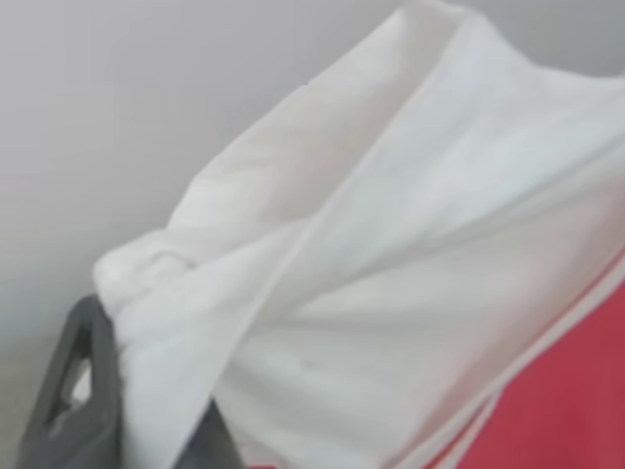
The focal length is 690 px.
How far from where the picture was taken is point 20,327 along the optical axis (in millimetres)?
558

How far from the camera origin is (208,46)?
1.395 feet

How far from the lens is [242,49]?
43.5 centimetres

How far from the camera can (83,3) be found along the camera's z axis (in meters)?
0.377

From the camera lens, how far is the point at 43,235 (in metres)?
0.494

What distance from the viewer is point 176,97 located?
445 mm

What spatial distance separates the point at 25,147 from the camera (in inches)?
17.10

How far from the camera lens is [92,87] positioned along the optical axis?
41.8cm

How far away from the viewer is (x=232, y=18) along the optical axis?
418 millimetres
